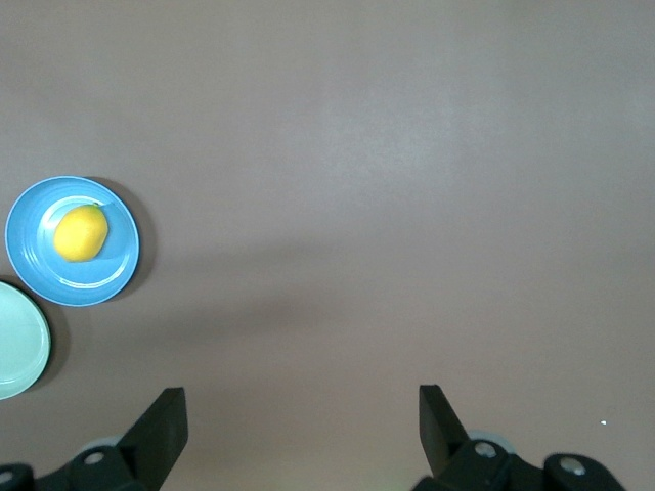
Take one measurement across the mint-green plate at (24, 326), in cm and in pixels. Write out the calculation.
Actual size ~ 15.3 cm
Opposite edges: (25, 295), (25, 390)
Apparent size = 390 - 295 = 95 px
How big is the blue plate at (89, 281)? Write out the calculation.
Actual size ~ 19.6 cm
Opposite edges: (24, 192), (120, 289)
Apparent size = sqrt((120 - 24)**2 + (289 - 192)**2) = 136 px
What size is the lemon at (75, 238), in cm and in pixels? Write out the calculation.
Actual size ~ 8.2 cm
Opposite edges: (60, 254), (102, 213)
Apparent size = sqrt((102 - 60)**2 + (254 - 213)**2) = 59 px
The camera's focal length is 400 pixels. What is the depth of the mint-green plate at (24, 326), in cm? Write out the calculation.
Depth = focal length * actual size / apparent size = 400 * 15.3 / 95 = 64.4 cm
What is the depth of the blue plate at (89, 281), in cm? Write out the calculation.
Depth = focal length * actual size / apparent size = 400 * 19.6 / 136 = 57.6 cm
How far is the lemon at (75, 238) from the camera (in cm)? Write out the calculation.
Depth = focal length * actual size / apparent size = 400 * 8.2 / 59 = 55.6 cm
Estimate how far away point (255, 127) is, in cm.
59.2
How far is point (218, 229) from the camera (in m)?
0.613
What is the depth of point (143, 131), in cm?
59.2
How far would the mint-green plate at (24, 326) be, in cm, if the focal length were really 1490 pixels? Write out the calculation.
Depth = focal length * actual size / apparent size = 1490 * 15.3 / 95 = 240.0 cm
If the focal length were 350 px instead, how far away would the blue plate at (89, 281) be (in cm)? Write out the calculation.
Depth = focal length * actual size / apparent size = 350 * 19.6 / 136 = 50.4 cm
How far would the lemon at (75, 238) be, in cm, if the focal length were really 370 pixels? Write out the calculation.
Depth = focal length * actual size / apparent size = 370 * 8.2 / 59 = 51.4 cm
